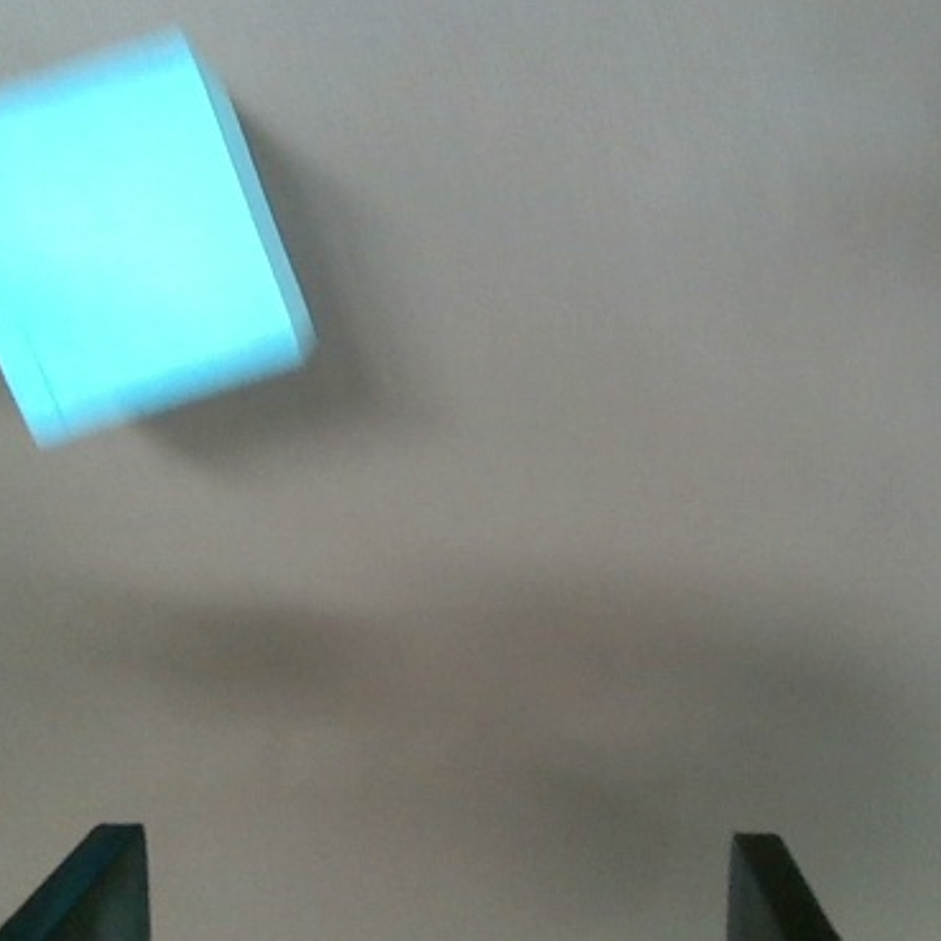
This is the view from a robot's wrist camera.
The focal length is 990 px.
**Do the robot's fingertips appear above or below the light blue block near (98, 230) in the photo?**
Below.

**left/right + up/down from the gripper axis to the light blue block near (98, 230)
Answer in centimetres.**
Left: 6.9 centimetres, up: 11.4 centimetres.

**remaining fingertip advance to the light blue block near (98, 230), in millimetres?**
38 millimetres.

